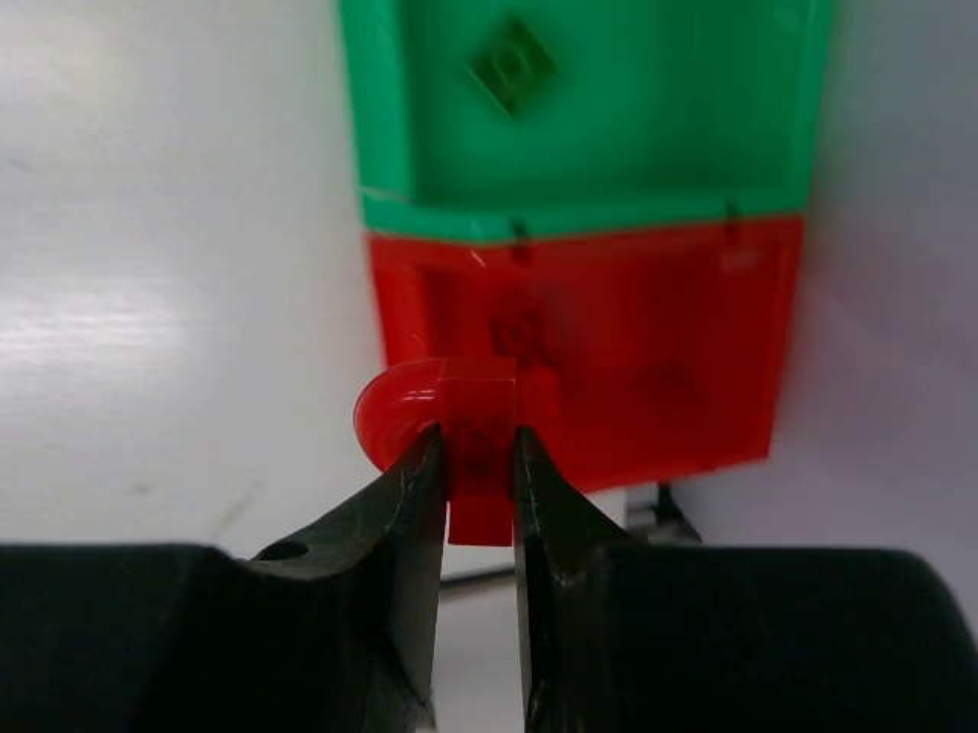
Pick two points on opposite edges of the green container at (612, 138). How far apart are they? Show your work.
Actual size ≈ 17.7 cm
Edges: (355, 121), (816, 121)
Size in the image = 816 − 355 = 461 px
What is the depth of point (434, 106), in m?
0.263
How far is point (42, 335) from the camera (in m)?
0.259
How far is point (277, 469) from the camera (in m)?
0.311
